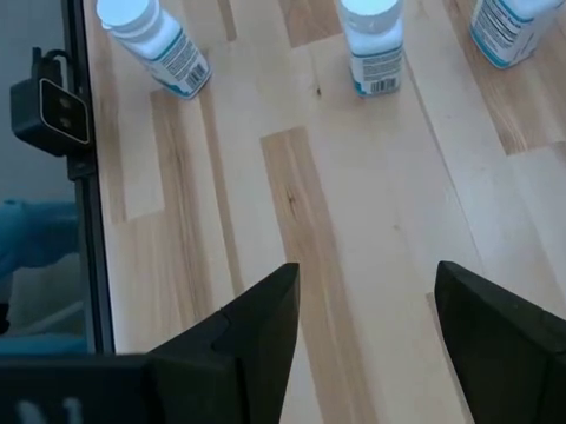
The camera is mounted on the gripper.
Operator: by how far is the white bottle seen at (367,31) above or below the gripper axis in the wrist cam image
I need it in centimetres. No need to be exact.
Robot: That's 8 cm up, gripper frame.
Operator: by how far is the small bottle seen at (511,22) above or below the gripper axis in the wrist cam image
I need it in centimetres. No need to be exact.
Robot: That's 9 cm up, gripper frame.
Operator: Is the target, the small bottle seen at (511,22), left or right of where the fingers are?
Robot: Right, that's it.
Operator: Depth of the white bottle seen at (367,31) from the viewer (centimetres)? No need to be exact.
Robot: 24 cm.
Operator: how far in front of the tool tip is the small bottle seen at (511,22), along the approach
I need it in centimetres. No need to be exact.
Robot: 19 cm.
